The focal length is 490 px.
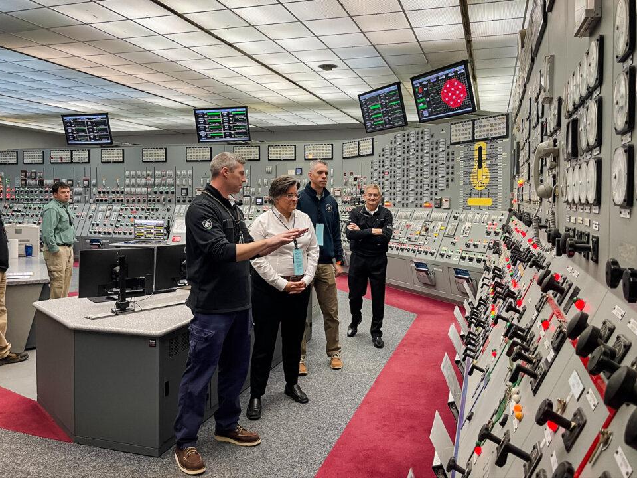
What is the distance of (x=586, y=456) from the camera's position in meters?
0.91

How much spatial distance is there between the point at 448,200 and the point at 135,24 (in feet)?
15.0

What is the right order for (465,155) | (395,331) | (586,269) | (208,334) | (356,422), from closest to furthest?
(586,269), (208,334), (356,422), (395,331), (465,155)

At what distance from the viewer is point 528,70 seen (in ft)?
12.6

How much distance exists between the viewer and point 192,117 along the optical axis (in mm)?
12060

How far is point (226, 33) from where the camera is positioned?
6.20m

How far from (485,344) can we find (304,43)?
5131 mm

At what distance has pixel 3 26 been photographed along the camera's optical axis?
19.5ft

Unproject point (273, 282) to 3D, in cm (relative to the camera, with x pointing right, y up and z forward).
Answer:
(-27, -26, 294)

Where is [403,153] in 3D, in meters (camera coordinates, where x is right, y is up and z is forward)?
(1.31, 1.32, 7.52)

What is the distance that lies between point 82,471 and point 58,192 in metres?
3.78

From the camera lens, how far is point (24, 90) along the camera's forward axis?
933cm

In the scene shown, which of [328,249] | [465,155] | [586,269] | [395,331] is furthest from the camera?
[465,155]

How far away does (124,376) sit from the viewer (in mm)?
2648

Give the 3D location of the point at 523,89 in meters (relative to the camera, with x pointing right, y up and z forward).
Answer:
(1.82, 1.33, 4.33)

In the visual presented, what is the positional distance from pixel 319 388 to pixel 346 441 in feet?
2.63

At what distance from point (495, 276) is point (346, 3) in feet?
11.2

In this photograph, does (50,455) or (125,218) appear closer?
(50,455)

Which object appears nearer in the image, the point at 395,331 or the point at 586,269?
the point at 586,269

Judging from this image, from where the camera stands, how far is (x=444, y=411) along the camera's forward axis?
3.18 meters

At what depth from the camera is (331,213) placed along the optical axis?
3.96 metres

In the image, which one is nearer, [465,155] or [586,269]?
[586,269]

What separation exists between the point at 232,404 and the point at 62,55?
21.4 feet
